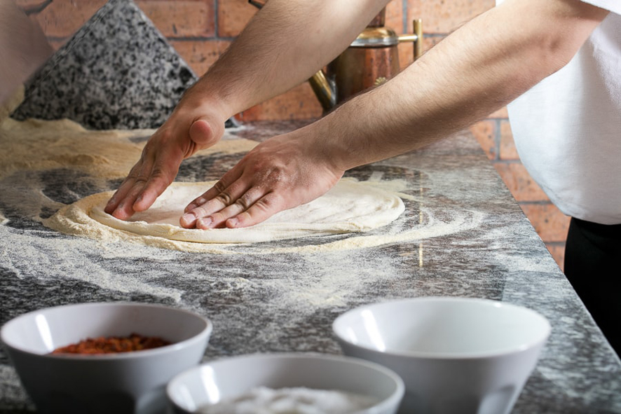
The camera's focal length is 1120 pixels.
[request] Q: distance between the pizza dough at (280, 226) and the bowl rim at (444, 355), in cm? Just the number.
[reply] 42
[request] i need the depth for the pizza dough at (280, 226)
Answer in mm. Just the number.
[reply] 1138
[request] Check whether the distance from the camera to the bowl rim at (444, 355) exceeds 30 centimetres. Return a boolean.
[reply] true
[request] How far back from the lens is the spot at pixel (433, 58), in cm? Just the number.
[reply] 107
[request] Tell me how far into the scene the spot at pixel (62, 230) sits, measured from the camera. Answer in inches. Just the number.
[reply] 46
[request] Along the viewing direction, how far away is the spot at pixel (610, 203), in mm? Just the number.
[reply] 1182
